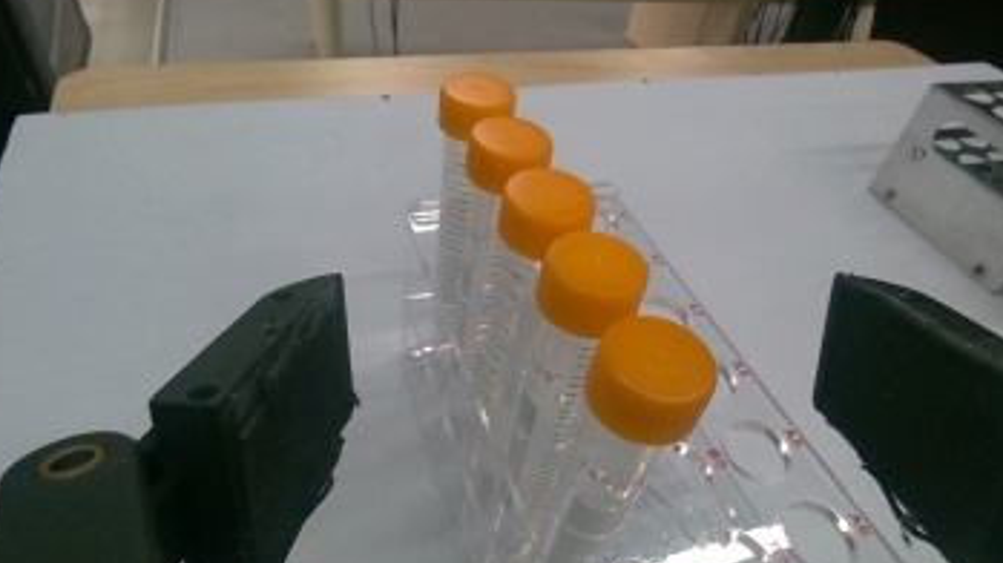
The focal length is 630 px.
Q1. Planning a pinch grasp on the orange cap located at <653, 371>: how wide is it (centimeters)? No need to be exact.
A1. 2

Q2. What's the distance from my viewpoint to the orange cap located at <653, 371> (centimeters)? No need to be exact.
A2. 10

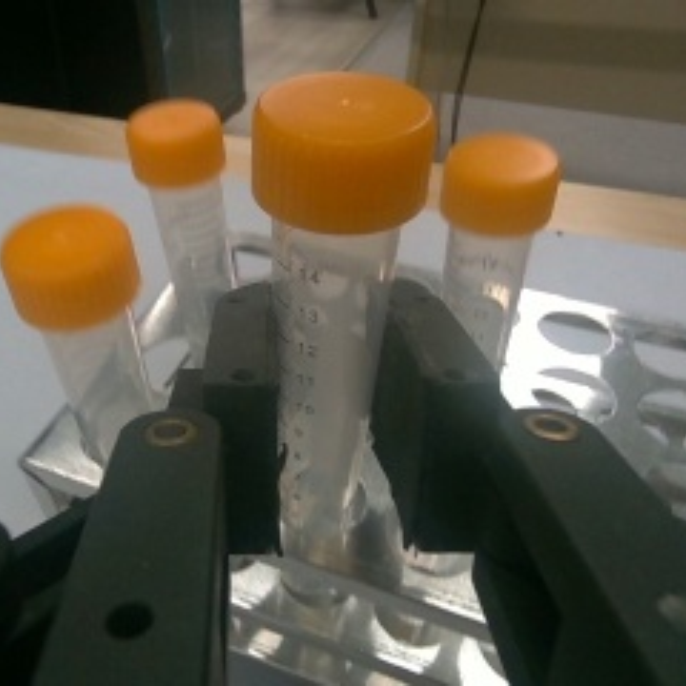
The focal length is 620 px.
Q3. Planning a pinch grasp on the orange screw cap located at <501, 164>: how wide is it (centimeters)? No need to be exact.
A3. 2

Q4. What's the distance from my viewpoint to the orange-capped tube located at <67, 258> (centimeters)? No need to be exact.
A4. 9

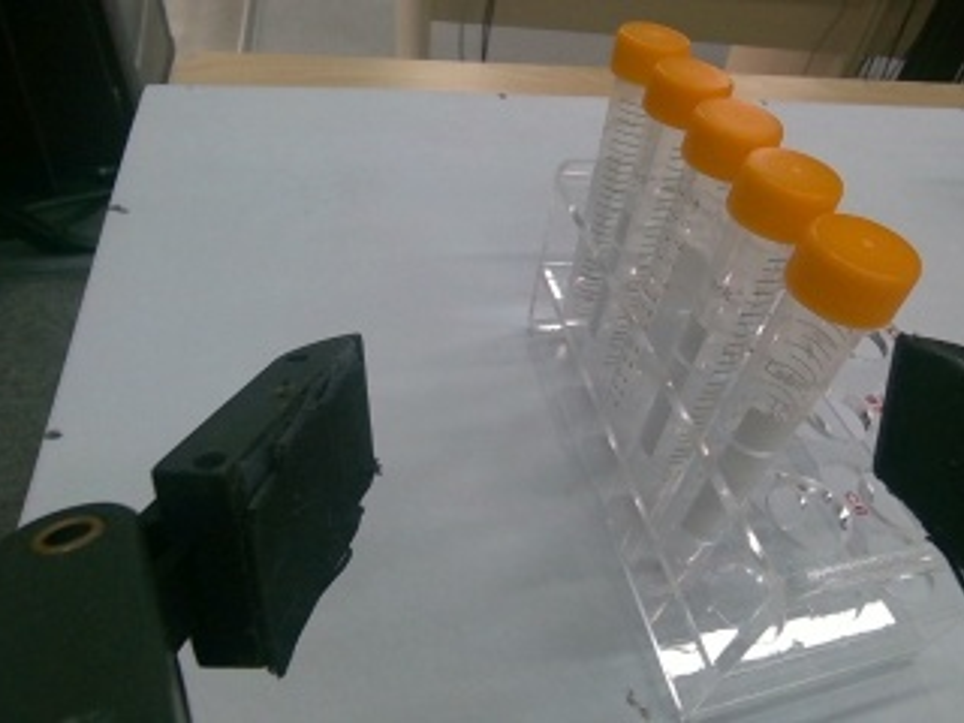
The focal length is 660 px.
Q5. What's the distance from my viewpoint to the orange cap located at <851, 272> (centimeters)? No need to be exact.
A5. 11

